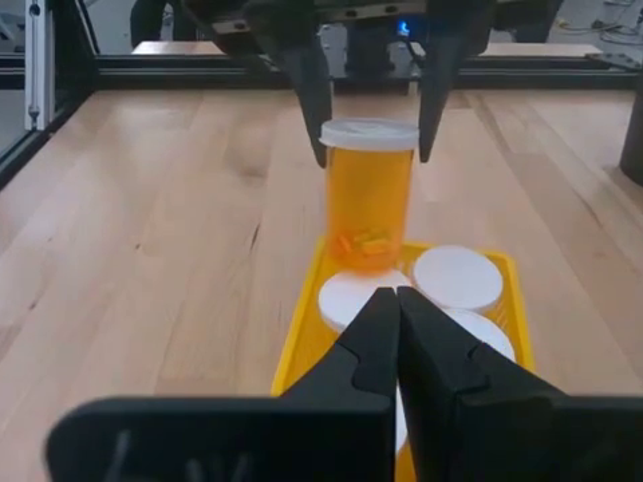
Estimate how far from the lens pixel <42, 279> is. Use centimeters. About 31.6 centimeters from the camera.
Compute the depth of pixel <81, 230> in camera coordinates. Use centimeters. It's 35.4 centimeters away.
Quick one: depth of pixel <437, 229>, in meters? Estimated at 0.348 meters.
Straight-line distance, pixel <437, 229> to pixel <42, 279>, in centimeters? 29.1 centimeters or so.
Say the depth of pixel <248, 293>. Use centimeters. I'd estimate 30.0 centimeters.
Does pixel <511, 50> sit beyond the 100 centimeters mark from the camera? no
